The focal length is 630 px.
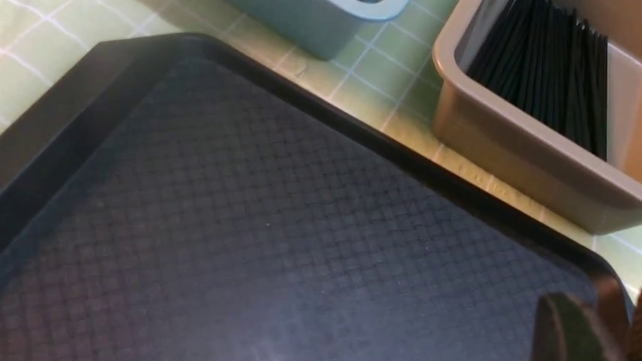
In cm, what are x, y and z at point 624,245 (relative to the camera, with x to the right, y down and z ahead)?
(24.6, 5.3, 49.8)

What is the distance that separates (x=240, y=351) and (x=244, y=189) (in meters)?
0.110

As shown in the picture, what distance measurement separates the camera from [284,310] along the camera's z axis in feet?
1.302

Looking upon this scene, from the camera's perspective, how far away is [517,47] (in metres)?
0.577

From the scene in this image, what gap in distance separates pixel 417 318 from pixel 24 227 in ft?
0.802

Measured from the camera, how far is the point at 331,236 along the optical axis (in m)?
0.432

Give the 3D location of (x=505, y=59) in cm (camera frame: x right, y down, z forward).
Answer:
(16.7, -11.0, 56.4)

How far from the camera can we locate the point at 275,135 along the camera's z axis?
465 mm

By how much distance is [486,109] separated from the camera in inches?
16.47

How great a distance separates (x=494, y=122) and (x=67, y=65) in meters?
0.297

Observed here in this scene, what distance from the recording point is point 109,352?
36.0 cm

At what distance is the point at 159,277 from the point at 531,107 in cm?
33.7

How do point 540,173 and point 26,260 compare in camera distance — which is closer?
point 26,260

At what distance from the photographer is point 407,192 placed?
46.8 cm

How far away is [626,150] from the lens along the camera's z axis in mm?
551

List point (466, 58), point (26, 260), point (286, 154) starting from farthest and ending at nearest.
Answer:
1. point (466, 58)
2. point (286, 154)
3. point (26, 260)

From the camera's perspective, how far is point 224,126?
45.8cm

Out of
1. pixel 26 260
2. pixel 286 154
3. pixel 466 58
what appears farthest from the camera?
pixel 466 58

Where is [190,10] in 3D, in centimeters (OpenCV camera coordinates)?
(-10.2, -13.4, 51.0)

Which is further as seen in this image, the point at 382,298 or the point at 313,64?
the point at 313,64

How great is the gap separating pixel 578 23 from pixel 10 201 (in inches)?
20.78

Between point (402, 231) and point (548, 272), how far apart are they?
0.383 feet
